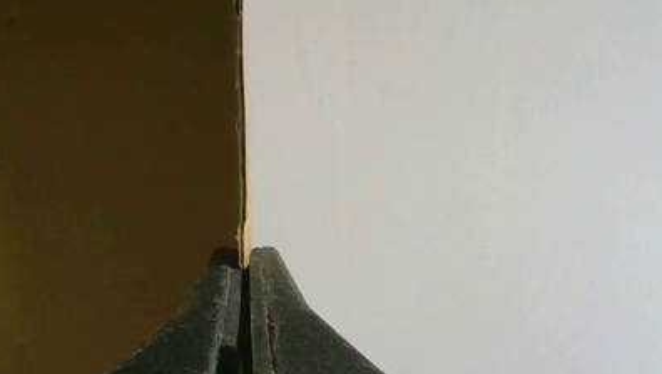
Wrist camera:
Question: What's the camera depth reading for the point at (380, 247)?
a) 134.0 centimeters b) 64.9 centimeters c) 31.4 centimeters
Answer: b

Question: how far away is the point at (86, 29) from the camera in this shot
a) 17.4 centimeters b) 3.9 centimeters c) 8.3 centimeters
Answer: a

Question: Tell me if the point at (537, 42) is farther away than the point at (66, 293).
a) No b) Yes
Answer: b

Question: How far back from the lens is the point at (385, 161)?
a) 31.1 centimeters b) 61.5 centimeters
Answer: b

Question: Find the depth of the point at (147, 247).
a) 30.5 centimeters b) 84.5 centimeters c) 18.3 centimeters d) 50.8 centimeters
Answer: c

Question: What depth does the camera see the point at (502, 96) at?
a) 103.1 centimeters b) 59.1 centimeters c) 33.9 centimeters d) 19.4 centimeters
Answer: b

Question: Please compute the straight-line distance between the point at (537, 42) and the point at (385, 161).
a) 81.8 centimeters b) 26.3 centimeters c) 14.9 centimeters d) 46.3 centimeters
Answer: c

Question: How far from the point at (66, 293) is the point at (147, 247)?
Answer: 2.5 centimeters.

